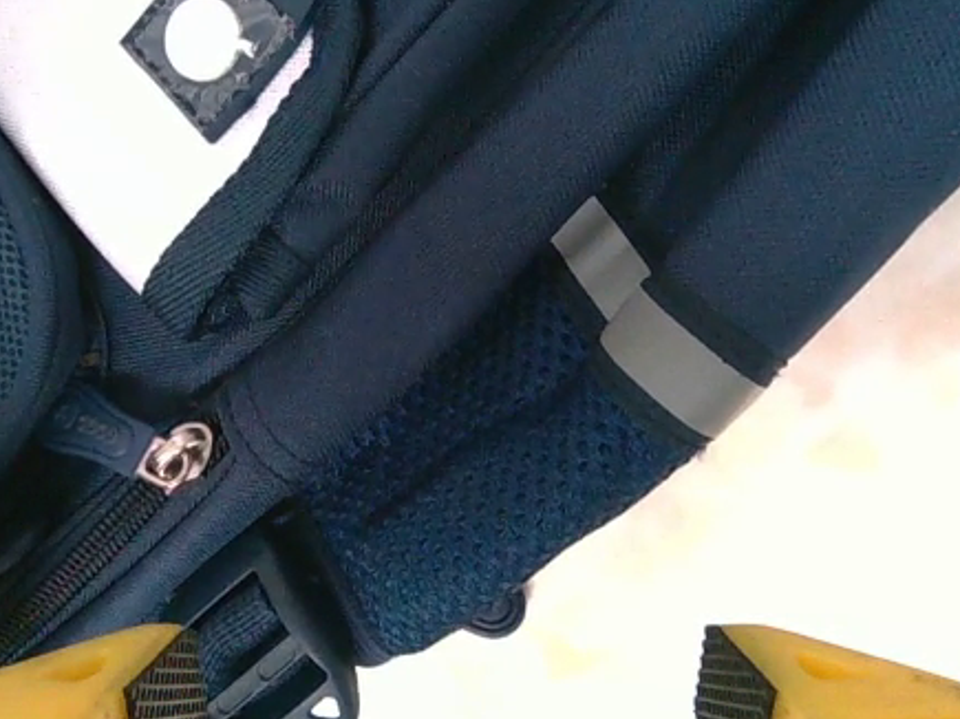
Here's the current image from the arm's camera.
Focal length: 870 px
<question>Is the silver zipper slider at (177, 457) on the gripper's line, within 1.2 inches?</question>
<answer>No</answer>
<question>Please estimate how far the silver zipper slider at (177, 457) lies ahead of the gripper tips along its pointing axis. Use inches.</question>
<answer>The silver zipper slider at (177, 457) is 2.3 inches ahead.</answer>
